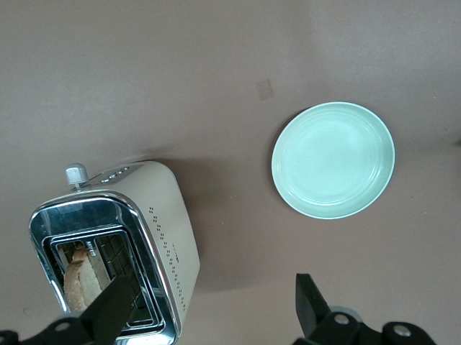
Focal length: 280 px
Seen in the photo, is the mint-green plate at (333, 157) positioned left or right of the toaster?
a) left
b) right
b)
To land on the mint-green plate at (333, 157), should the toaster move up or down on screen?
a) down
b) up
b)
